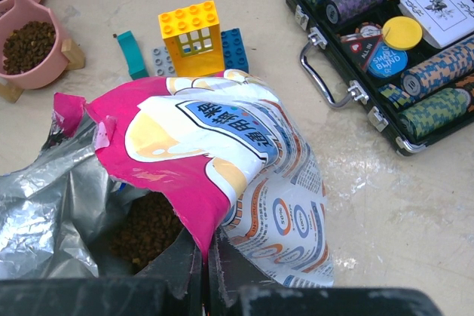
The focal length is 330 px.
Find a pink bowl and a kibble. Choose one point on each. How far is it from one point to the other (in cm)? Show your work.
Pink bowl: at (14, 17), depth ≈ 50.9 cm
Kibble: at (29, 43), depth ≈ 49.7 cm
Difference across the image ≈ 5.5 cm
Depth difference = 50.9 - 49.7 = 1.2 cm
Distance = sqrt(difference across the image^2 + depth difference^2) = sqrt(5.5^2 + 1.2^2) = 5.6 cm
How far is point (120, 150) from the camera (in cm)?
14.8
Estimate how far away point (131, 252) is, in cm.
33.5
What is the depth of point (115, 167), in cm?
13.6
